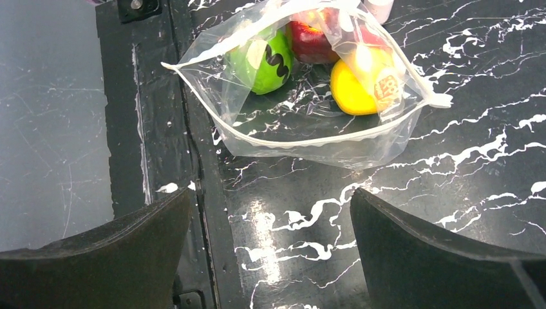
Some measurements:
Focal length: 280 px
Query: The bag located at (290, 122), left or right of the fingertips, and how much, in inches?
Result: 1 in to the right
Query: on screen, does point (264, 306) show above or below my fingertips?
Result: below
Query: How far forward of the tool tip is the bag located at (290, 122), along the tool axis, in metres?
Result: 0.18 m
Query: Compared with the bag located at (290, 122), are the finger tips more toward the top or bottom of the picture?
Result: bottom
